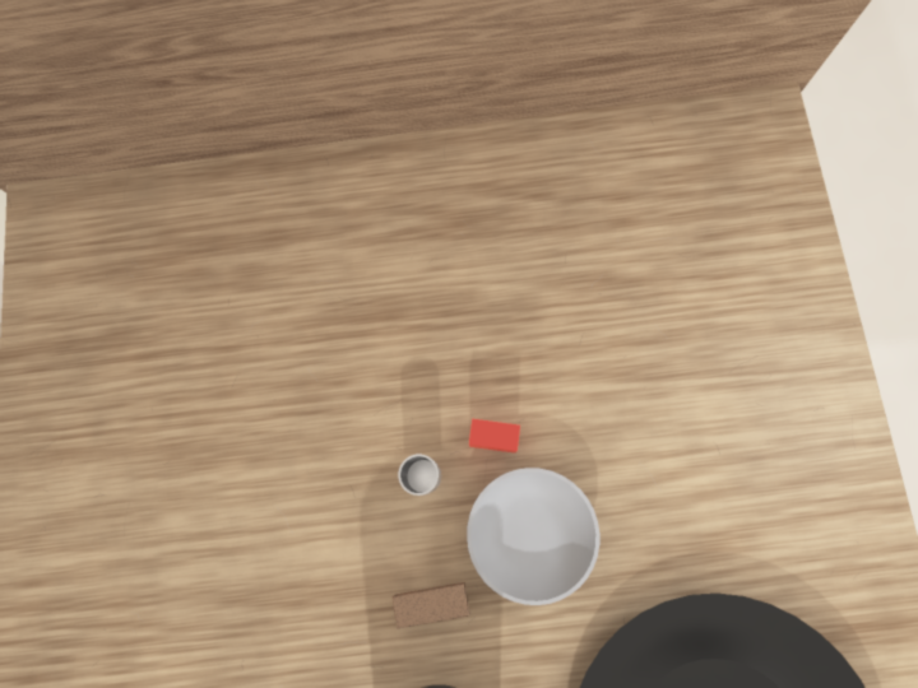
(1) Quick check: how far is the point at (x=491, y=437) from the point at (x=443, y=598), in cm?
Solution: 13.0
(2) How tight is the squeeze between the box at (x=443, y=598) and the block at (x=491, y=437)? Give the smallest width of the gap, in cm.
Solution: 10.7
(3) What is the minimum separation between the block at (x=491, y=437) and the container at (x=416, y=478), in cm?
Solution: 3.0
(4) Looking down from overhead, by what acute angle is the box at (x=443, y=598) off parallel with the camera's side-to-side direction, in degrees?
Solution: 10
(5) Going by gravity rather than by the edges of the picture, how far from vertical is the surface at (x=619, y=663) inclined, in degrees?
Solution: 76
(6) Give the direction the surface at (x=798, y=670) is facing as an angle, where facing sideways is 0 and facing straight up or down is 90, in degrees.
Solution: 74
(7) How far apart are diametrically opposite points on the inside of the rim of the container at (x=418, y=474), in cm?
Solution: 2.8
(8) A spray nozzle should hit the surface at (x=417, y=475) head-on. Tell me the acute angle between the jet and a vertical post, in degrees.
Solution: 0
